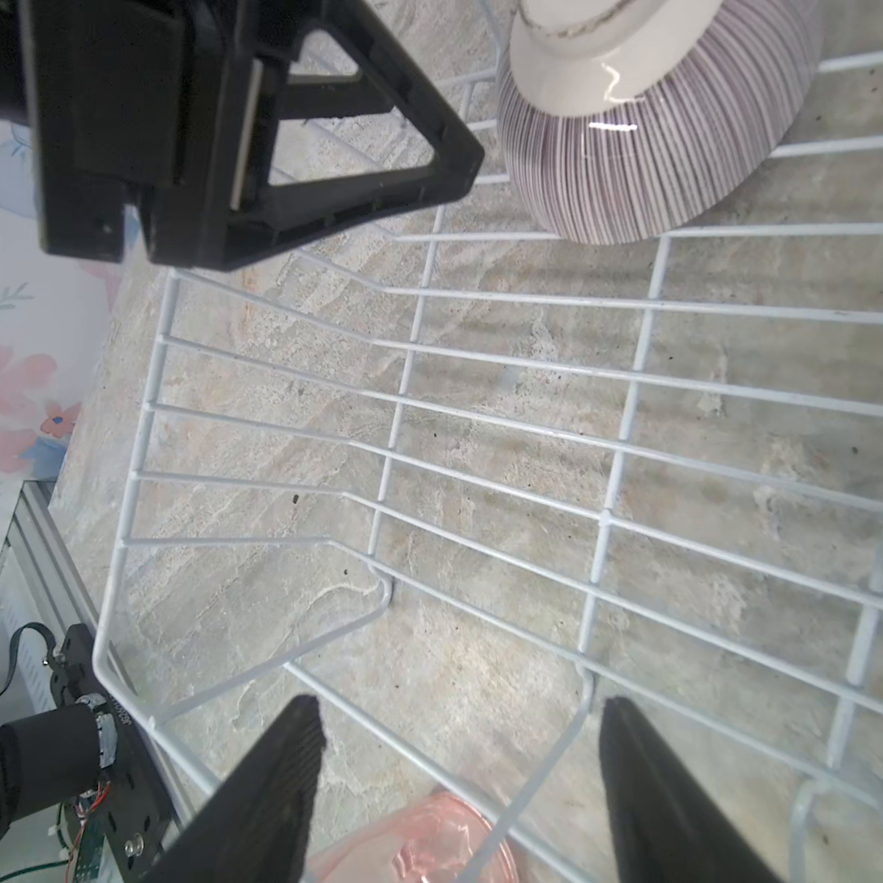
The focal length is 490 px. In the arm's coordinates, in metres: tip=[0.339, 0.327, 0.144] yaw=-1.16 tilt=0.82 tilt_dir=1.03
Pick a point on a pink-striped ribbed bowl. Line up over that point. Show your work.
Pink-striped ribbed bowl: at (616, 173)
Going straight down, the gripper lands at: (621, 621)
Error right in the picture ≈ 0.022 m
Error up in the picture ≈ 0.141 m
Picture right, in the arm's axes = (cos(yaw), sin(yaw)) = (cos(-1.16), sin(-1.16)) = (0.399, -0.917)
Picture up, in the arm's axes = (-sin(yaw), cos(yaw)) = (0.917, 0.399)
Move = error right * picture right + error up * picture up = 0.022 * (0.399, -0.917) + 0.141 * (0.917, 0.399) = (0.138, 0.036) m
New position = tip + move = (0.339, 0.327) + (0.138, 0.036) = (0.477, 0.363) m
Length of the move = sqrt(0.138^2 + 0.036^2) = 0.143 m
Lined up already (within 0.02 m)? 0.143 >= 0.02, so no
